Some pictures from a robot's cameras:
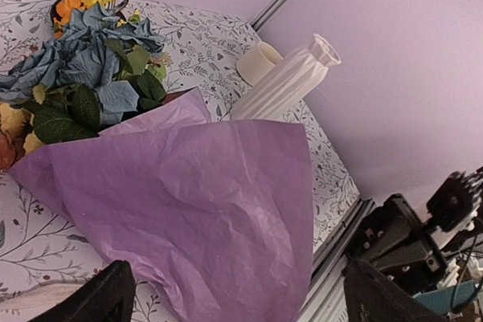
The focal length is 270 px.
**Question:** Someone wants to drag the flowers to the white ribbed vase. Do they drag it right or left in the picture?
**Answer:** right

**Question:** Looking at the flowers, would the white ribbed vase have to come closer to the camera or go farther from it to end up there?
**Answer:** closer

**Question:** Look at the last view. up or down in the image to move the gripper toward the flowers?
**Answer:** up

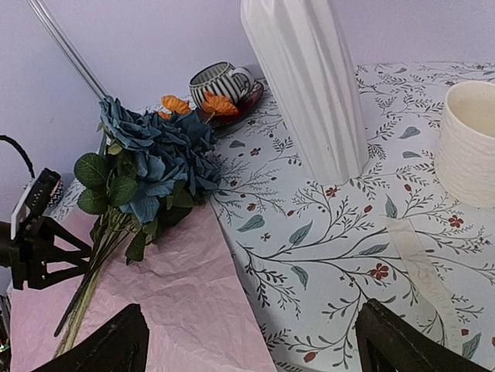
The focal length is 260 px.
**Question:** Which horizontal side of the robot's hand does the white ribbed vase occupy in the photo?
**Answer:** right

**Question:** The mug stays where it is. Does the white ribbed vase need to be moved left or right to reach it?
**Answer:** left

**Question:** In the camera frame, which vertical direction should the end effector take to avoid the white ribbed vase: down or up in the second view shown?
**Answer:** down

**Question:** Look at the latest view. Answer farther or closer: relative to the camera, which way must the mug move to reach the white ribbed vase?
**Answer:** closer

